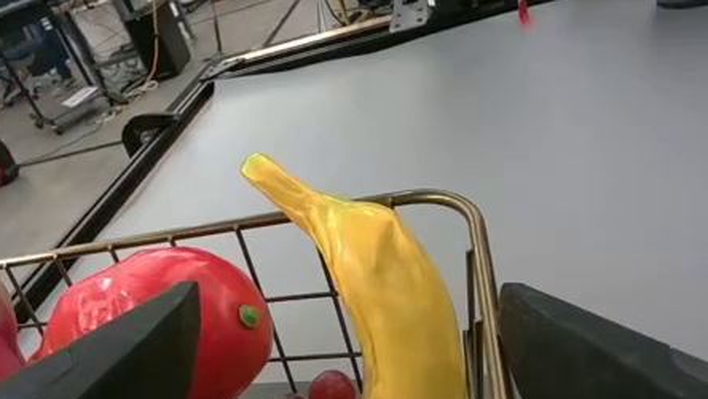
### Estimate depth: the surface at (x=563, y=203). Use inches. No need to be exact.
13 inches.

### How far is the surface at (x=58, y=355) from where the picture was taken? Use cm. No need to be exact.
7 centimeters.

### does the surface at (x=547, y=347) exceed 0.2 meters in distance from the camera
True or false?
False.

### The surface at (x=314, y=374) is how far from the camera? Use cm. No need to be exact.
27 centimeters.

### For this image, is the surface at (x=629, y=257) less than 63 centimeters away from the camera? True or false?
True.

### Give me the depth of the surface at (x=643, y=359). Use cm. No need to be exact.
7 centimeters.

